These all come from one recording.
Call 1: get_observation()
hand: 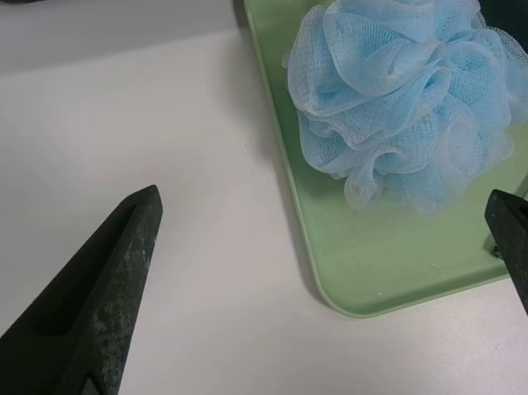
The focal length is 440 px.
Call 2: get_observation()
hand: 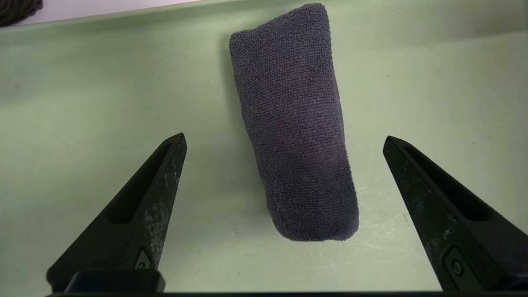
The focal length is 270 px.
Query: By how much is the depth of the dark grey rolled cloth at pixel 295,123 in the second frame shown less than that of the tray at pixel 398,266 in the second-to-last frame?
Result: 0.189 m
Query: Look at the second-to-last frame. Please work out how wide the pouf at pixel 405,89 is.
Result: 0.134 m
